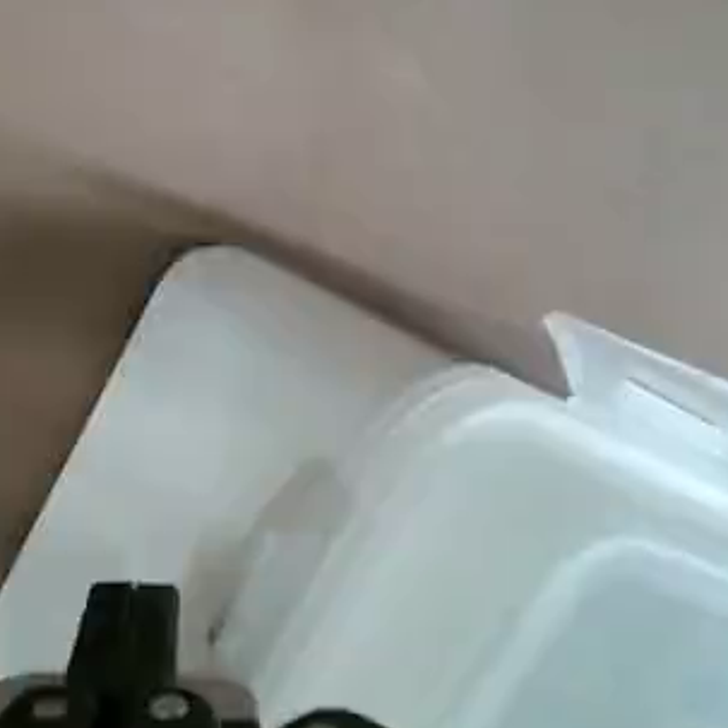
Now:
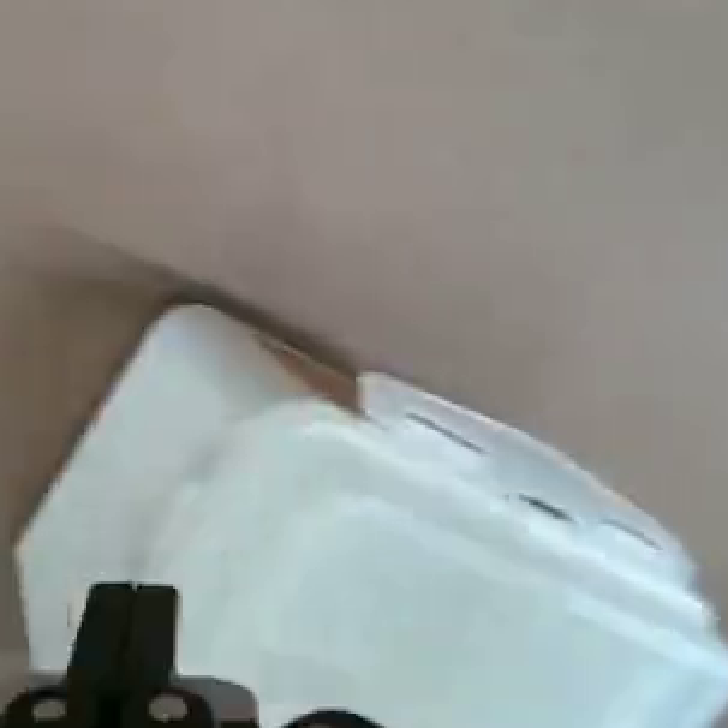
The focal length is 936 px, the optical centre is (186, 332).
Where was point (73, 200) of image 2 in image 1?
[30, 95]
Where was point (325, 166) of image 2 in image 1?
[394, 30]
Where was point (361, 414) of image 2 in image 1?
[560, 388]
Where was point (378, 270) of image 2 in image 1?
[467, 181]
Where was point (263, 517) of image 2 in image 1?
[429, 584]
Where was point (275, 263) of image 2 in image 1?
[329, 178]
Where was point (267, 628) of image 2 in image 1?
out of view
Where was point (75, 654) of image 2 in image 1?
on the gripper
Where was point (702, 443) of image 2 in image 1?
out of view
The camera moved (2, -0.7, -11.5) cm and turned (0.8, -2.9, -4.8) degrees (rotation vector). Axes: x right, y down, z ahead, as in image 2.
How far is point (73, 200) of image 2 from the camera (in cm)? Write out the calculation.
Match in image 1: (30, 95)
Lens distortion: small
Corrected for the turn = (30, 95) rotated by (-0.8, 2.9, 4.8) degrees = (98, 100)
Parallax in y = 100 - 200 = -100 px
Pixels from centre = 100 - 332 = -232 px
Depth = (focal length · move down - pixels from centre · move ahead) / parallax = (936 · (-0.7) - (-232) · (-11.5)) / (-100) = (-655.2 - 2668) / (-100) = -3323.2 / (-100) = 33.2 cm
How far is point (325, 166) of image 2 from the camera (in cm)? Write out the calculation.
Match in image 1: (394, 30)
Lens distortion: small
Corrected for the turn = (394, 30) rotated by (-0.8, 2.9, 4.8) degrees = (468, 61)
Parallax in x = 468 - 325 = 143 px
Pixels from centre = 468 - 186 = 282 px
Depth = (focal length · move right - pixels from centre · move ahead) / parallax = (936 · 2 - 282 · (-11.5)) / 143 = (1872 - (-3243)) / 143 = 5115 / 143 = 35.8 cm
